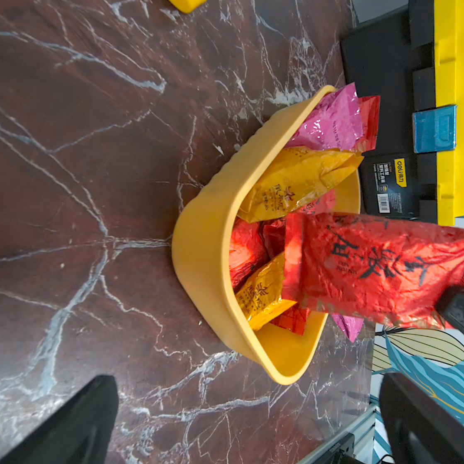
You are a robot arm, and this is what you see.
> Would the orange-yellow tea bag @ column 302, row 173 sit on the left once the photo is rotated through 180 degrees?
Yes.
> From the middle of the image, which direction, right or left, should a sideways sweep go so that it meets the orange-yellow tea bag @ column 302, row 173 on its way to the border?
Right.
